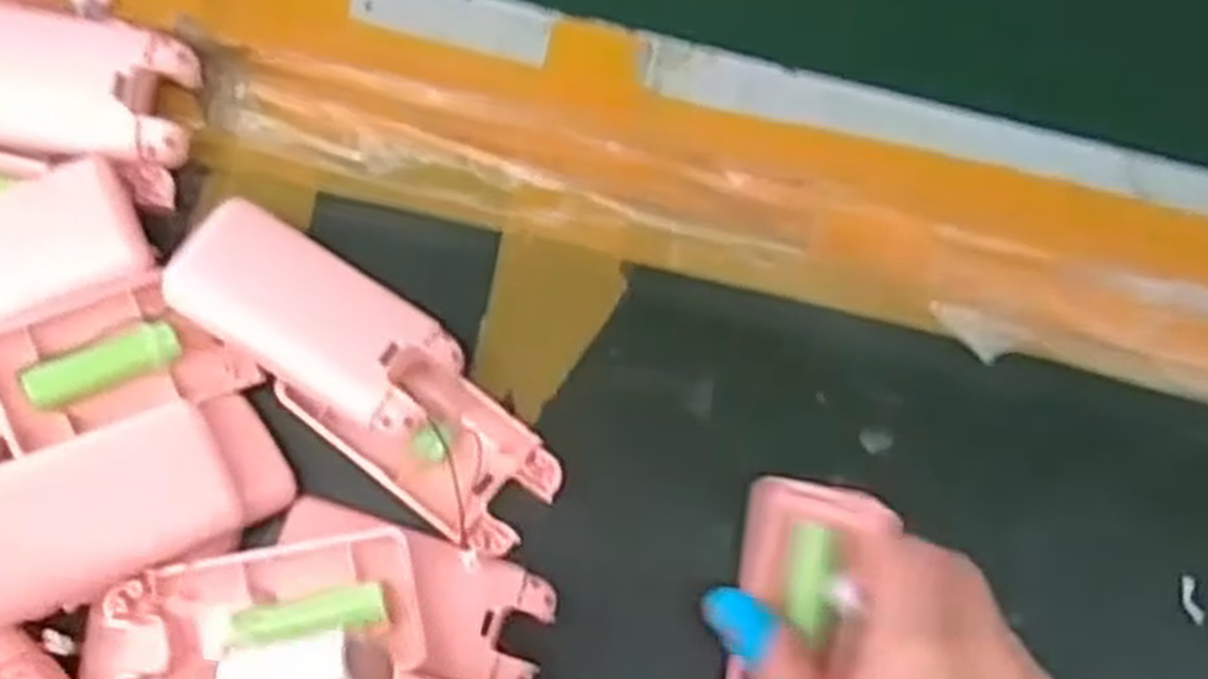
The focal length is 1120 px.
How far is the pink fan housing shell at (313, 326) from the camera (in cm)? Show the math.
Opposite edges: (172, 255), (418, 419)
True size ≈ 9.8 cm
Apparent size = sqrt((418 - 172)^2 + (419 - 255)^2) = 296 px
Depth = focal length * true size / apparent size = 1120 * 9.8 / 296 = 37.1 cm
